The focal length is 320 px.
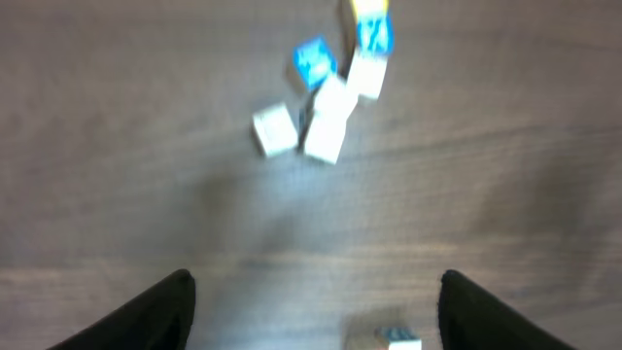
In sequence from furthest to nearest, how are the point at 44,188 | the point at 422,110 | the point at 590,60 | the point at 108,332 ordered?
1. the point at 590,60
2. the point at 422,110
3. the point at 44,188
4. the point at 108,332

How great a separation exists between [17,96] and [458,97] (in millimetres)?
388

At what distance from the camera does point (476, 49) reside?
320 millimetres

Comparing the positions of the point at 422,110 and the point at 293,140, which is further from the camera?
the point at 422,110

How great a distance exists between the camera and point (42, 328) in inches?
9.88

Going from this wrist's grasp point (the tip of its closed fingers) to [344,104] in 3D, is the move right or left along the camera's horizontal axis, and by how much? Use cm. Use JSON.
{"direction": "right", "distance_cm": 2.8}

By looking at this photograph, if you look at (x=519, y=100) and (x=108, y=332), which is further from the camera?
(x=519, y=100)

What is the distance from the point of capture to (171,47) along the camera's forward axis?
270mm

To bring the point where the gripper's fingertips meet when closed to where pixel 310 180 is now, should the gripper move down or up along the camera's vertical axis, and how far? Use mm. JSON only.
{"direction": "up", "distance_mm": 30}

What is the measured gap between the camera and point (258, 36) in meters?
0.282

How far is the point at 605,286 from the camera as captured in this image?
34.4cm

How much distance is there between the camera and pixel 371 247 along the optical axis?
0.299 metres

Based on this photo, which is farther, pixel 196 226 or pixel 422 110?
pixel 422 110

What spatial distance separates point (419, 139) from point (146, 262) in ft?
0.889

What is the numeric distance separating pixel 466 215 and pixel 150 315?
0.311 m

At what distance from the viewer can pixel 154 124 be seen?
0.875ft

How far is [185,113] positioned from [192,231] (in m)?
0.102

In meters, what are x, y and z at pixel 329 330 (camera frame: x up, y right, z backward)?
(-0.143, 0.016, -0.291)

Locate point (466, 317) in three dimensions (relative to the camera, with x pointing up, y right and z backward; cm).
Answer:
(-3.5, 3.8, -7.7)

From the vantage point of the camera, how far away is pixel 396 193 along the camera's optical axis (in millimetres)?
303

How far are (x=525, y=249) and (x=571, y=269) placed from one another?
2.48 inches

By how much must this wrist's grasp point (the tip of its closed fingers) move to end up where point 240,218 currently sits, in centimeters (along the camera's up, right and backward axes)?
(-0.4, -6.2, -18.3)

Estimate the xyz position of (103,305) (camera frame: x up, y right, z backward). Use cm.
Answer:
(-10.8, -17.3, -25.9)

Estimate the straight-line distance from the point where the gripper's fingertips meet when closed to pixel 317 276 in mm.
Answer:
203

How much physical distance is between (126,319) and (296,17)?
0.937 feet

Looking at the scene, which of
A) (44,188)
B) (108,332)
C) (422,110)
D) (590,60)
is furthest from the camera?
(590,60)

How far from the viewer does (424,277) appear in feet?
1.009
